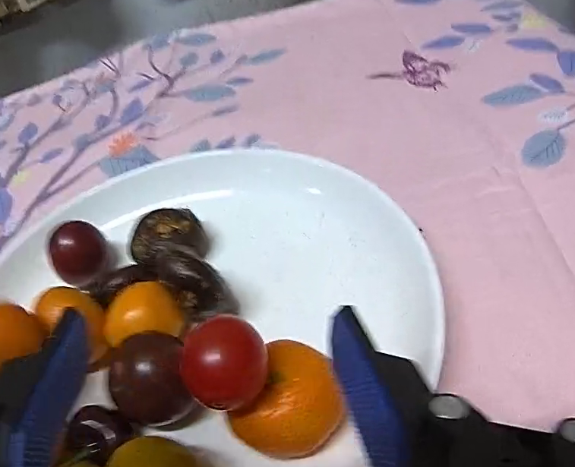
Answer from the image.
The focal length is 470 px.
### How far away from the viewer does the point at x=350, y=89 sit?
Approximately 375 mm

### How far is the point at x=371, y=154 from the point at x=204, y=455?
Approximately 213 mm

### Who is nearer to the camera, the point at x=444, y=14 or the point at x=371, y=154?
The point at x=371, y=154

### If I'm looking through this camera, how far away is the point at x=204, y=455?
Approximately 177 mm

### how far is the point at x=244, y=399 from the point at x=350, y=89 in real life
Approximately 293 mm

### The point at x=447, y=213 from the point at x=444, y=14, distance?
Approximately 300 mm

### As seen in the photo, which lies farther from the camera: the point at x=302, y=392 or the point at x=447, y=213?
The point at x=447, y=213

